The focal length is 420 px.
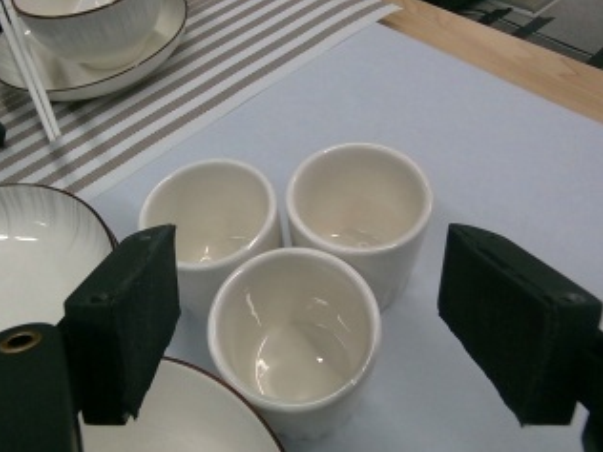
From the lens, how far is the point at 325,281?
17.6cm

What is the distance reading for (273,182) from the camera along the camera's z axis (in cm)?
28.2

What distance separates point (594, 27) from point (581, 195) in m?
1.63

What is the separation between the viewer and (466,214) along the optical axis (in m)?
0.26

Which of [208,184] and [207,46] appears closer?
[208,184]

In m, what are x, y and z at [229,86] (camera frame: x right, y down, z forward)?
(-0.060, -0.117, 0.345)

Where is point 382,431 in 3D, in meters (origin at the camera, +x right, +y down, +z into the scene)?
(0.037, 0.094, 0.191)

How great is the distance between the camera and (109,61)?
33.8 cm

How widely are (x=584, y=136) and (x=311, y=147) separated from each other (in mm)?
182

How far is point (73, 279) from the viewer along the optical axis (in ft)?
0.76

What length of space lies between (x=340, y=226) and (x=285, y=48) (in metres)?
0.21

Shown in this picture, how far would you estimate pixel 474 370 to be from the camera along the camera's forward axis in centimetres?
20.5

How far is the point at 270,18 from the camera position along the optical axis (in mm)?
404

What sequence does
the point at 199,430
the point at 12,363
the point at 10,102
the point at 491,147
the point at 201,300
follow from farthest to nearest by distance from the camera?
1. the point at 10,102
2. the point at 491,147
3. the point at 201,300
4. the point at 199,430
5. the point at 12,363

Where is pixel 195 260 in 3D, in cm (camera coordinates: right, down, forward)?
(-6.1, 2.0, 23.4)

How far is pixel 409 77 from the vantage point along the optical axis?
0.34 meters

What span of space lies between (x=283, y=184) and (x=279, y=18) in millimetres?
214

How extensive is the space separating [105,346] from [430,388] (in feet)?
0.57

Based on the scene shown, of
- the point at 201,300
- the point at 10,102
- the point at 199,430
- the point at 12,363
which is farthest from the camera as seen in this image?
the point at 10,102

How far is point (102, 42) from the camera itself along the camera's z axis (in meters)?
0.31

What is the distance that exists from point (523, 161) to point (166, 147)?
24.9cm

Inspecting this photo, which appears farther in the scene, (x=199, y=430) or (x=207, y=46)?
(x=207, y=46)

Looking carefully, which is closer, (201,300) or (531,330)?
(531,330)
